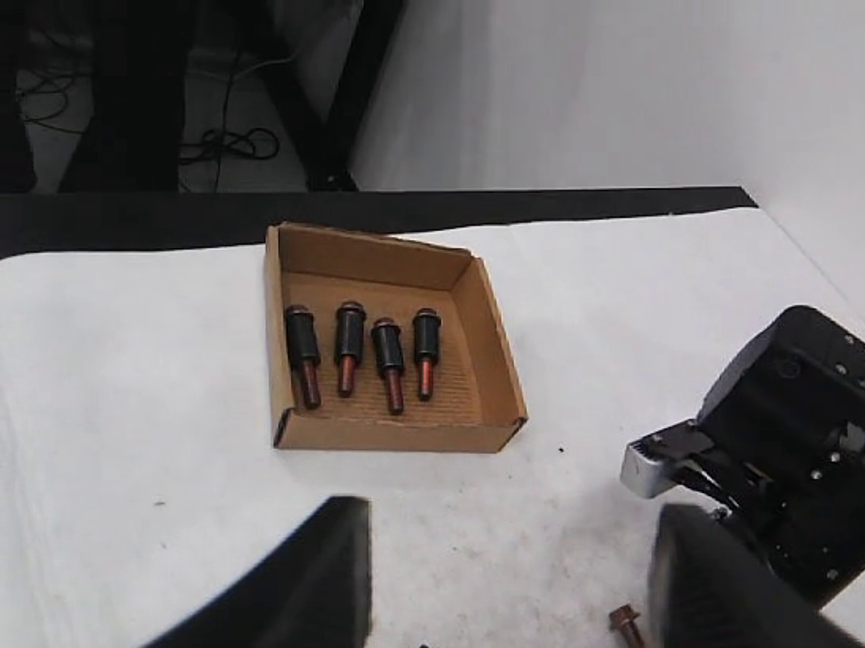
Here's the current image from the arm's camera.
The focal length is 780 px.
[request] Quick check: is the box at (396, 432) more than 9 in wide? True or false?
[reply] false
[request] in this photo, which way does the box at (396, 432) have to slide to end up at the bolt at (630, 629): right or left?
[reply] right
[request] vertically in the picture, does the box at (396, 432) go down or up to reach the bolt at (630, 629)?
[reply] down
